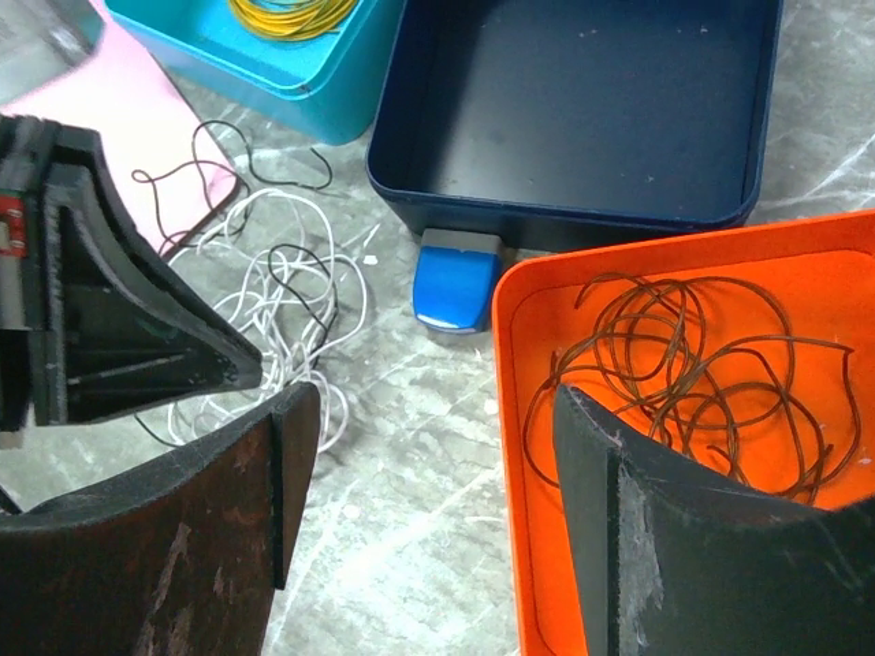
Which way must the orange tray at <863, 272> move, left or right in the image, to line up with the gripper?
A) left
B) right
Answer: A
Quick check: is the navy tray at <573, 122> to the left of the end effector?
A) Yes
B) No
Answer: B
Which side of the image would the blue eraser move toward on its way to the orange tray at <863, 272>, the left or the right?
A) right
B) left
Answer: A
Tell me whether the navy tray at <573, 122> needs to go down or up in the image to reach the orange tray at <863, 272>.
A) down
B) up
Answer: A
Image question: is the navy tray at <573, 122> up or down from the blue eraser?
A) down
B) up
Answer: B
